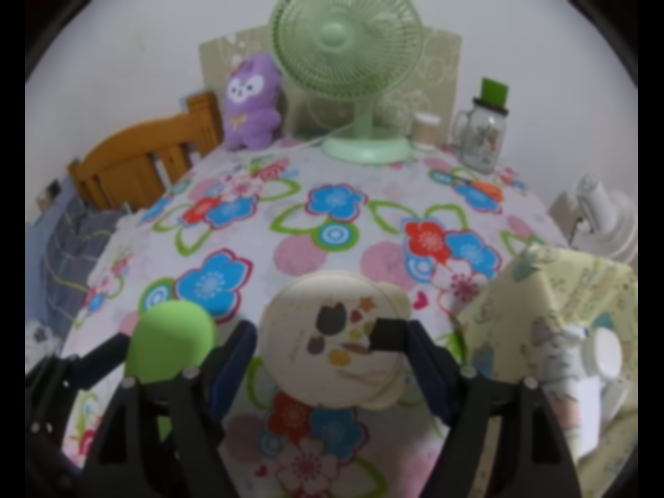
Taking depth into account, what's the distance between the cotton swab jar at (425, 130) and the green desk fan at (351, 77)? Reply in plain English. That's roughly 0.216 m.
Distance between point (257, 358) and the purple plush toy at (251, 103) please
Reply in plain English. 0.447 m
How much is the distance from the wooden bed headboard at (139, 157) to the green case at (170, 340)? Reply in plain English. Close to 0.764 m.
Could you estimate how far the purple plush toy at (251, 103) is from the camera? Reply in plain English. About 0.366 m.
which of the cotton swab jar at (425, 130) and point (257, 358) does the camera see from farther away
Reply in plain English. I'd go with the cotton swab jar at (425, 130).
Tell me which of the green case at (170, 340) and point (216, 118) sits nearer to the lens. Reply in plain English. The green case at (170, 340) is closer to the camera.
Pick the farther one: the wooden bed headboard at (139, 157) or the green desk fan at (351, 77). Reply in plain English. That would be the wooden bed headboard.
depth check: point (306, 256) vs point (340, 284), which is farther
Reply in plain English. Point (306, 256) is further away.
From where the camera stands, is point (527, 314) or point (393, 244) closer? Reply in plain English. That's point (527, 314).
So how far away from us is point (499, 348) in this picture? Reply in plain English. Point (499, 348) sits about 0.103 m away.
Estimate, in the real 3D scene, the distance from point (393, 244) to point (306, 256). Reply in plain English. It's about 0.089 m.
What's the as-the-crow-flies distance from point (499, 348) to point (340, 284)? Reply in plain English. Around 0.101 m.
